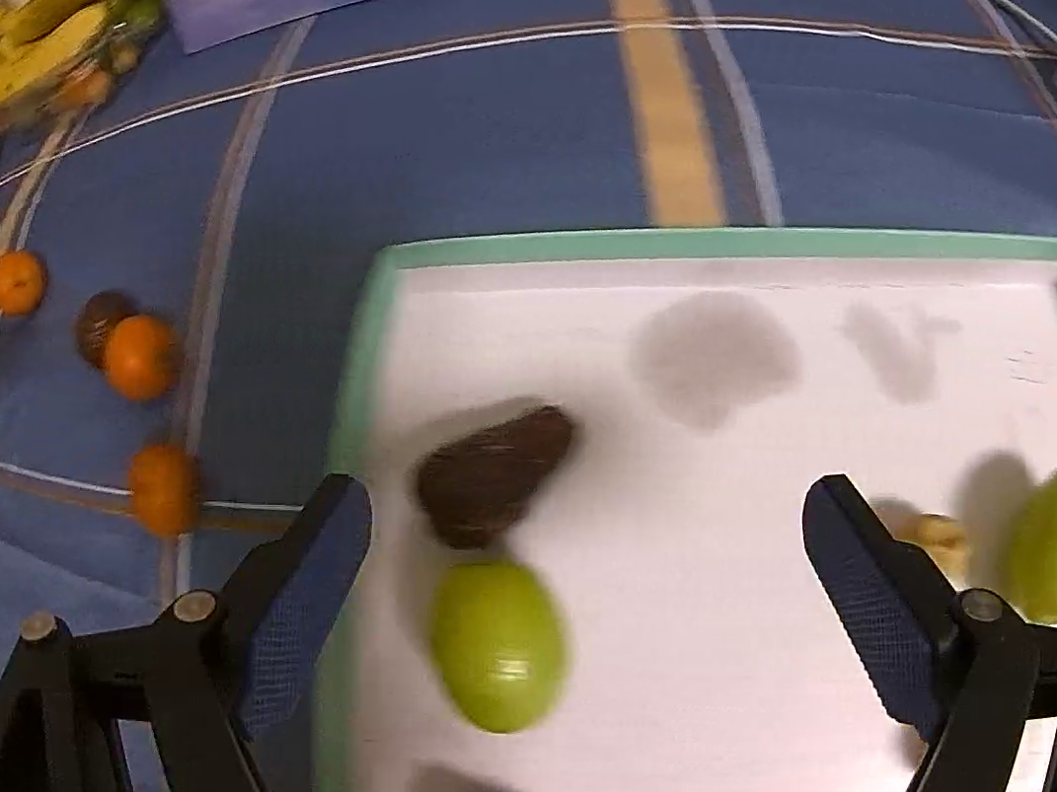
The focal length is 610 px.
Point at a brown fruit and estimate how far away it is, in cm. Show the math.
Location: (478, 483)
Edge pixels: (481, 430), (521, 518)
Apparent size = √((521 − 481)² + (518 − 430)²) = 97 px
Physical size ≈ 2.8 cm
Depth = focal length × physical size / apparent size = 610 × 2.8 / 97 = 17.6 cm
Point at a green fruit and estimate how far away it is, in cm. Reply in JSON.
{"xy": [499, 657], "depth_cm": 13.5}
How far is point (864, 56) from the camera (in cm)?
26.5
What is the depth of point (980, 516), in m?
0.169
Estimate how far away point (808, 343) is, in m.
0.204
